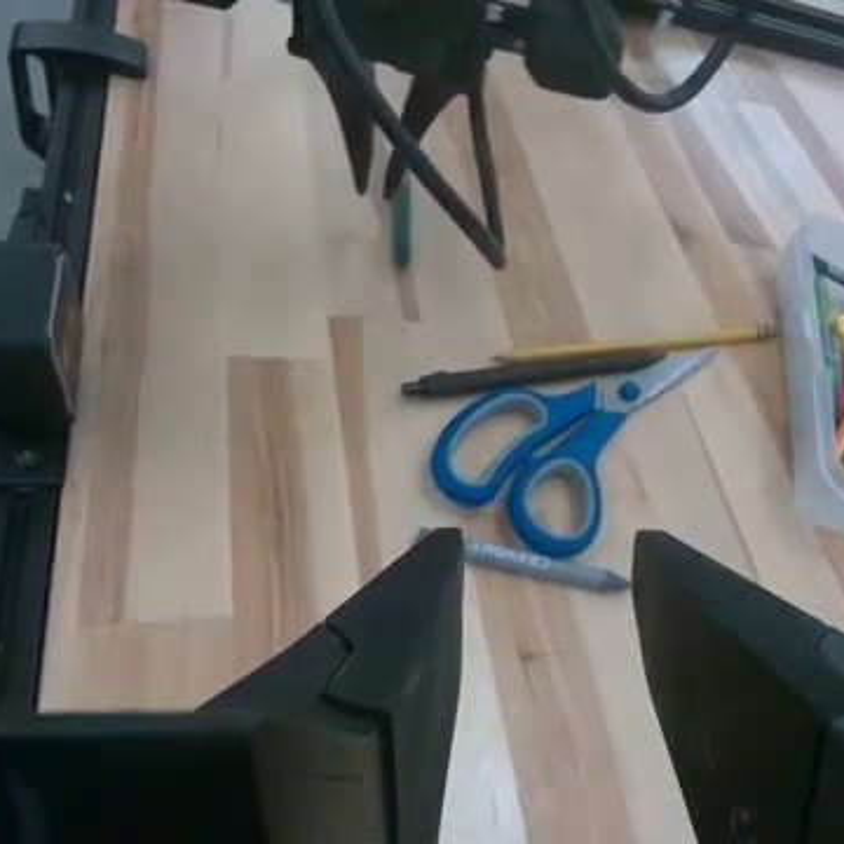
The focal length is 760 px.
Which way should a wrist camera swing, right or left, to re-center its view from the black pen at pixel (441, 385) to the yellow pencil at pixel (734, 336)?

right

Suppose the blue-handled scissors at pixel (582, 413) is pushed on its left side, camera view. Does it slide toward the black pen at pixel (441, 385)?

no

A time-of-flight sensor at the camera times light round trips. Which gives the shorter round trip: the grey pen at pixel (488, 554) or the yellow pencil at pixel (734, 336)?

the grey pen

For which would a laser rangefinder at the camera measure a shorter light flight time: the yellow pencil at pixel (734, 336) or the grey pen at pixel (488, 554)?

the grey pen

